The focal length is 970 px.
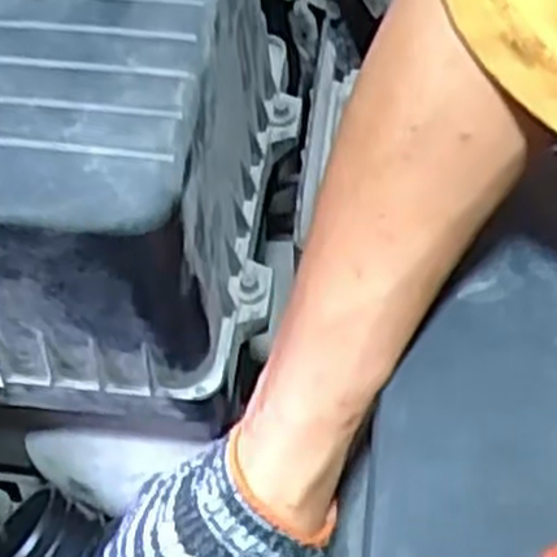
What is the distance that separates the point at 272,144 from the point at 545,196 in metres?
0.178

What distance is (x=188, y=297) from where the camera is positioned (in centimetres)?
42.3

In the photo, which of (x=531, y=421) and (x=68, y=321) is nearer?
(x=531, y=421)

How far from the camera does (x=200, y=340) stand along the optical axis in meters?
0.448

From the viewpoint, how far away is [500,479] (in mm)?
345

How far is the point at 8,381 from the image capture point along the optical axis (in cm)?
46.6

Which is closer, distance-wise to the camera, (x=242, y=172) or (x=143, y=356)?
(x=143, y=356)

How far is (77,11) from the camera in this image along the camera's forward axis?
1.369 ft

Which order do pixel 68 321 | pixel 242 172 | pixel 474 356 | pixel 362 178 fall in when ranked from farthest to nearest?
pixel 242 172, pixel 68 321, pixel 474 356, pixel 362 178

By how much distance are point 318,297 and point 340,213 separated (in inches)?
1.27

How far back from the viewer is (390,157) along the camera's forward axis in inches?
13.14

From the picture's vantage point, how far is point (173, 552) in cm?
37.3

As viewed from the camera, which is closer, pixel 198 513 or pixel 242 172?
pixel 198 513

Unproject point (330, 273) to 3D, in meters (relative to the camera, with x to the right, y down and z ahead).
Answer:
(0.018, -0.002, 0.354)

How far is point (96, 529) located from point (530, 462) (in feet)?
0.641

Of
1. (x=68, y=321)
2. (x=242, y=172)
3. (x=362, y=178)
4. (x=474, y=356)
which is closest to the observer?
(x=362, y=178)

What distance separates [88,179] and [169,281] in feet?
0.191

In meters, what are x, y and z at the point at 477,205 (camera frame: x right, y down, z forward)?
(0.067, -0.024, 0.341)

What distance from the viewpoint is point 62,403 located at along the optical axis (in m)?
0.470

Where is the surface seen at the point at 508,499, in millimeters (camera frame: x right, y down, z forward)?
(79, 76, 341)

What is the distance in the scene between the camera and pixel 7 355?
455 mm

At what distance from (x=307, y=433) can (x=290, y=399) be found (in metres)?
0.014
